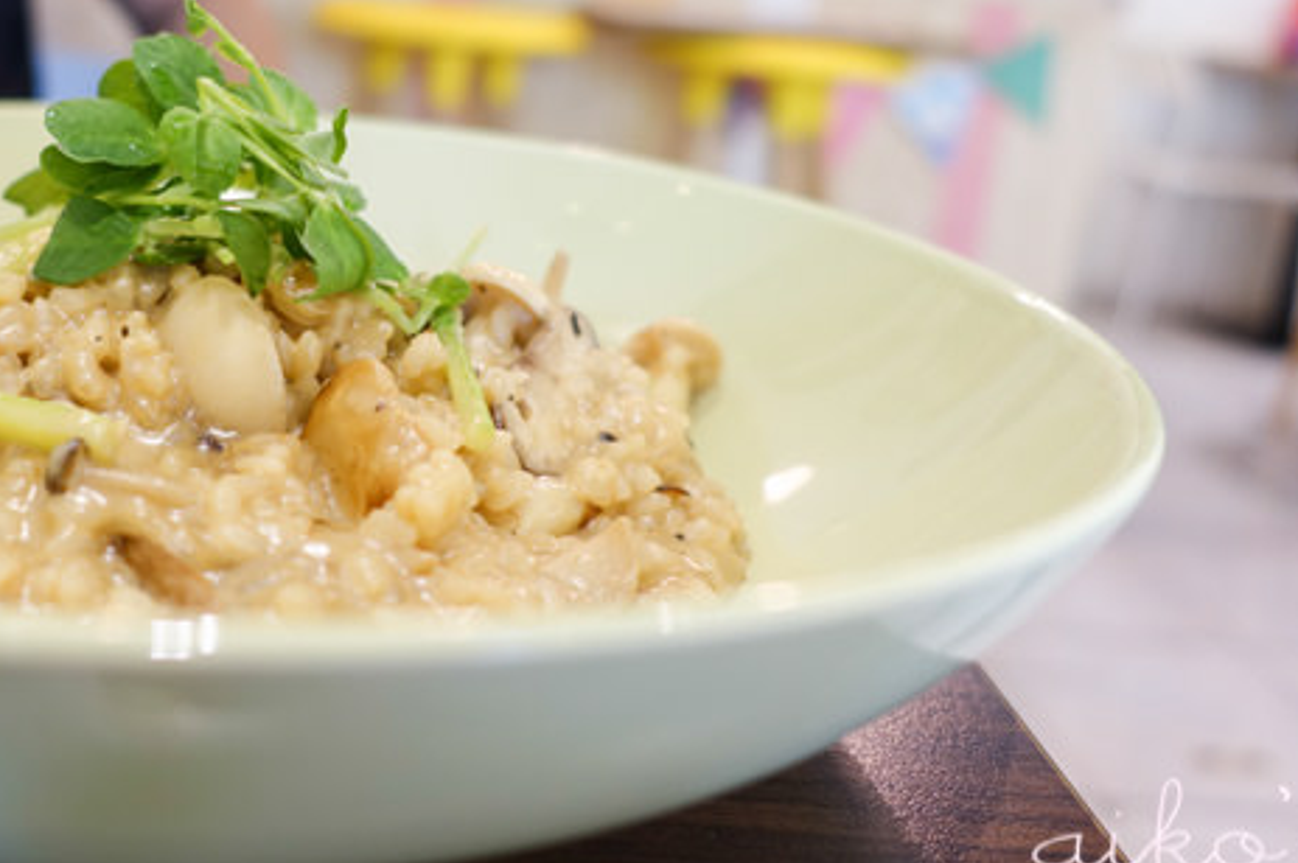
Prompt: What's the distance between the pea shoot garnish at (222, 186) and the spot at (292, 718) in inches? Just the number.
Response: 4.5

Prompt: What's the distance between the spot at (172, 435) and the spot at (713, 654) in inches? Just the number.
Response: 4.4

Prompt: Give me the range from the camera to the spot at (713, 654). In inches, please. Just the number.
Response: 8.1

